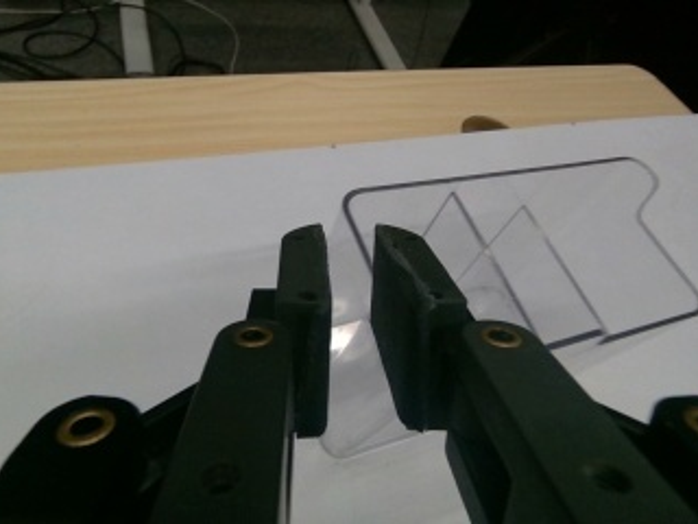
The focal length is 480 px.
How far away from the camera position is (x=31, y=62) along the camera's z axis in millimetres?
1128

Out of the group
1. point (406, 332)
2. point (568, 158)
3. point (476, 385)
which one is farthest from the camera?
point (568, 158)

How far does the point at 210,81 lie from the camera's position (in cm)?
33.2

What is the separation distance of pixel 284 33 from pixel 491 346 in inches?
62.17

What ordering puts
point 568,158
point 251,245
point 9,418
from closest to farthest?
1. point 9,418
2. point 251,245
3. point 568,158

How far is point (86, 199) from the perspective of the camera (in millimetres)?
233

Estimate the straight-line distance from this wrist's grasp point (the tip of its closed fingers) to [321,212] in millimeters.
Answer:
160

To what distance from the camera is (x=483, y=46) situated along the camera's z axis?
1298 mm

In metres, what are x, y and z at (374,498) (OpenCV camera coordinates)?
(0.010, 0.097, 0.194)

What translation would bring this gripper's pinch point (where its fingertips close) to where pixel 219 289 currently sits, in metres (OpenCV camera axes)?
(-0.065, 0.011, 0.114)

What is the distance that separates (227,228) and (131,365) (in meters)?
0.085

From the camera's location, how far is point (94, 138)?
0.918 feet

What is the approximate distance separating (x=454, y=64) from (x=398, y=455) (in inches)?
52.86

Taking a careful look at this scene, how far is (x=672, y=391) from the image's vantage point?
0.866ft

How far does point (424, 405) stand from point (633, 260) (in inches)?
5.82

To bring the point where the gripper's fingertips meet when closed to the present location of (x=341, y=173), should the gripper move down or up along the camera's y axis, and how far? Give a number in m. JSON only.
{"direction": "up", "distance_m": 0.055}

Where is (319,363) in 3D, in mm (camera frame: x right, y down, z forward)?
(-5, 18, 83)

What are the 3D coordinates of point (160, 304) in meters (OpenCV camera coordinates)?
(-0.088, 0.020, 0.214)

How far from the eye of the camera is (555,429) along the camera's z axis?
0.192ft

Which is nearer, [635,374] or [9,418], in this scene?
[9,418]

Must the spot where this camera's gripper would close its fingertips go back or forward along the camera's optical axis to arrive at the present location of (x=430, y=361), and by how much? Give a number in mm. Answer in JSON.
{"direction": "back", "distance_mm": 27}

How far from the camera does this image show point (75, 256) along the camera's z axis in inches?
8.48

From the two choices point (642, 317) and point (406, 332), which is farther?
point (642, 317)

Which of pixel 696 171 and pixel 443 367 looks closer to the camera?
pixel 443 367

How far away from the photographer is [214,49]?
1.335 metres

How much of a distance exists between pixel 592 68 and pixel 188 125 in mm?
402

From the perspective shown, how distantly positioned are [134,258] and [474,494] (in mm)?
197
